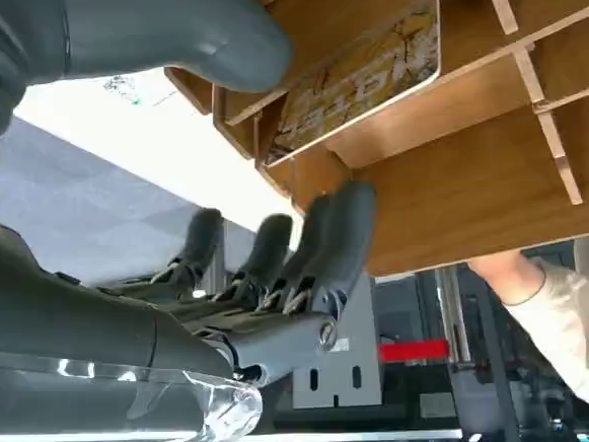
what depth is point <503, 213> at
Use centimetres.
18.4 cm.

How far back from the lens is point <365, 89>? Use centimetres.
11.6 cm.

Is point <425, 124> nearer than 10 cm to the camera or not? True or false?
False.

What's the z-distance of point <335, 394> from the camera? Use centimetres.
99.2 cm.

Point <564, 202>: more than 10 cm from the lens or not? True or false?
True.

